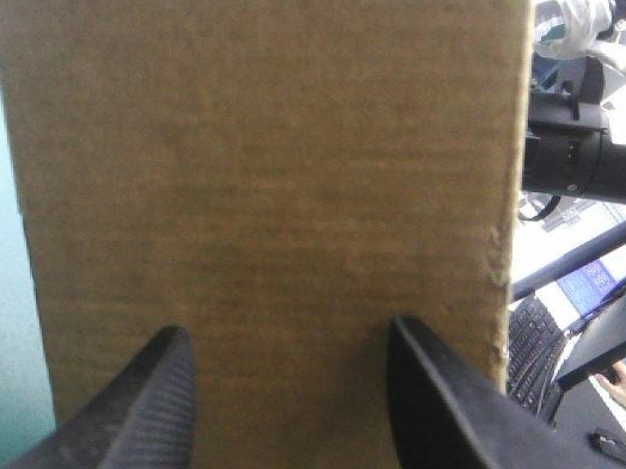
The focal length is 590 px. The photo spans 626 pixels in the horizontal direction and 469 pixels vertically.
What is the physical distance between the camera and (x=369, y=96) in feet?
0.364

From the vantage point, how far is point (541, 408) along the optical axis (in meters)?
0.902

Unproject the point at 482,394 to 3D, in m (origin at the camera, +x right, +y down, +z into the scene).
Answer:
(0.025, 0.023, 0.089)

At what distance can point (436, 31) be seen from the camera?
107 millimetres

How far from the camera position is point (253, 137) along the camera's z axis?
0.115 m

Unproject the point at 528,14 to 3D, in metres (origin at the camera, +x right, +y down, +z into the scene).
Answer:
(0.038, -0.039, 0.104)

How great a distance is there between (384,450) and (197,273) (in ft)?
0.183

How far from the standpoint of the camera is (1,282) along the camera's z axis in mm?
449

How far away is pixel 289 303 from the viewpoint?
124 mm

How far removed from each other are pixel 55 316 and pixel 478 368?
9.1 cm

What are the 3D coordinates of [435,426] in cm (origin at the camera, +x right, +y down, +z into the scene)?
(1.8, 2.9, 9.1)

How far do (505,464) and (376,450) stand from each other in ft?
0.211

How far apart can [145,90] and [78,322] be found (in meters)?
0.054

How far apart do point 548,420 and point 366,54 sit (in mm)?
901

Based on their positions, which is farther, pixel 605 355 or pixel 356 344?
pixel 605 355

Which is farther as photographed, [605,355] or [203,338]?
[605,355]

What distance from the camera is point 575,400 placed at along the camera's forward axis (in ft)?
3.259

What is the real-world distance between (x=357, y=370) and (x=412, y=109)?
56 millimetres

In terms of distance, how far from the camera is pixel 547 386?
0.965m

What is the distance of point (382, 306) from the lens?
0.122m
